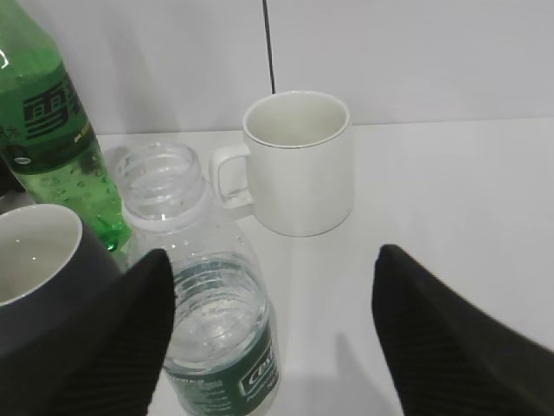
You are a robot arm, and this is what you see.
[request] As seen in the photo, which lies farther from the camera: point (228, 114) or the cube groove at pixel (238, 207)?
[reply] no cube groove in this image
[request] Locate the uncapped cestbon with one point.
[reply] (212, 321)
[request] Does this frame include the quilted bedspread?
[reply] no
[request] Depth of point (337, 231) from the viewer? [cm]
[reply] 33 centimeters
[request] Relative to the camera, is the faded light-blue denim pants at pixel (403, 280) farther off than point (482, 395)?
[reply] not visible
